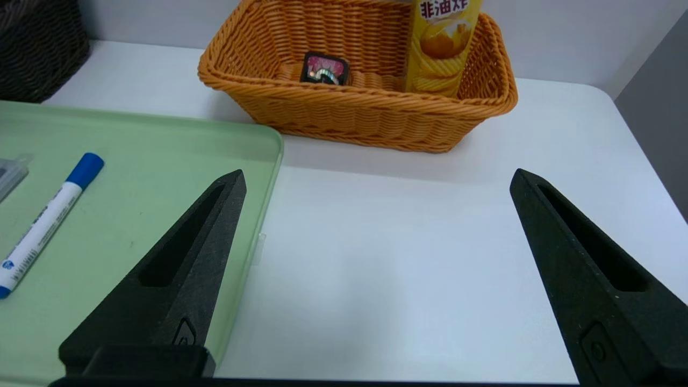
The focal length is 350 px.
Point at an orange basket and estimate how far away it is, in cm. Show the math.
Pixel: (362, 113)
Edges: (204, 52), (516, 90)
Size in the image = √((516 − 204)² + (90 − 52)²) = 314 px
Actual size ≈ 29.3 cm
Distance from the camera = focal length × actual size / size in the image = 350 × 29.3 / 314 = 32.7 cm
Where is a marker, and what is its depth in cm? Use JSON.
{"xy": [15, 265], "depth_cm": 26.6}
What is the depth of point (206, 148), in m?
0.371
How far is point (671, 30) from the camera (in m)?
0.445
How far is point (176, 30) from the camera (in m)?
0.479
